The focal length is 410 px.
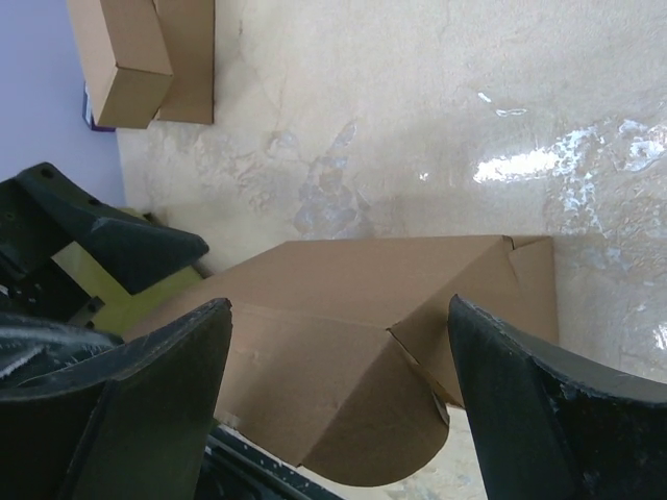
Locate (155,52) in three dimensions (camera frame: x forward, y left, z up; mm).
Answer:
(380, 174, 191)

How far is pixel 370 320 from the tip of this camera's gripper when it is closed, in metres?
0.015

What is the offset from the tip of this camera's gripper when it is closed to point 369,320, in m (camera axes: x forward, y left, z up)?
(0.006, -0.012, -0.006)

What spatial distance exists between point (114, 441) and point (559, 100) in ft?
0.778

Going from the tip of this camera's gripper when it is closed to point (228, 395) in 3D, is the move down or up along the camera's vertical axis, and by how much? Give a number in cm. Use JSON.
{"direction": "down", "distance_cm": 3.8}

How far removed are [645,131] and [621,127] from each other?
1.0cm

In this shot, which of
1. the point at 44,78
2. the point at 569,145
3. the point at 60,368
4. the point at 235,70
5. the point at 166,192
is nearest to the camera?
the point at 60,368

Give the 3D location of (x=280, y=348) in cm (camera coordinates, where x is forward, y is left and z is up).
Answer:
(17.3, 2.6, -3.9)

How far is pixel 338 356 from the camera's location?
0.149 m

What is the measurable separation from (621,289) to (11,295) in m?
0.333

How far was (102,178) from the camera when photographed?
2.428ft

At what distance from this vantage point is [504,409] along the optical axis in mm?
96

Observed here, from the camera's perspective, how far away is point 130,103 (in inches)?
15.74

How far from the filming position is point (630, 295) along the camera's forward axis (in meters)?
0.200

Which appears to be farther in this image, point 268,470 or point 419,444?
point 268,470

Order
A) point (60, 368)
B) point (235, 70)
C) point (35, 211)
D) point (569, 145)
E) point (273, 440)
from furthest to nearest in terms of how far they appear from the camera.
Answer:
point (235, 70), point (35, 211), point (569, 145), point (60, 368), point (273, 440)

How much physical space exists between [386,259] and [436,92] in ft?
0.394

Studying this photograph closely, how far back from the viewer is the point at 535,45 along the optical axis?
216mm

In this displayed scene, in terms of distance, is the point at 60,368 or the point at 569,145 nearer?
the point at 60,368

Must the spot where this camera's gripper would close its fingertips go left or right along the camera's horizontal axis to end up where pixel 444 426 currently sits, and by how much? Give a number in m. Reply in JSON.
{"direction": "right", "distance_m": 0.041}

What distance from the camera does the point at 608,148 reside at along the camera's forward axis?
0.652 feet

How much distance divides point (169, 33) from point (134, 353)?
419mm

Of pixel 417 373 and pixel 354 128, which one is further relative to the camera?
pixel 354 128

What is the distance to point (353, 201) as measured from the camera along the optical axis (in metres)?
0.327

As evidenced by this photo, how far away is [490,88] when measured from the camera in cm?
23.6

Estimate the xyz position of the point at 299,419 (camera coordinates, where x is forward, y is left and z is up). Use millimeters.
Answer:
(138, 14, -55)

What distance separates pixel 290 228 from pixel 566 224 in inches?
9.60
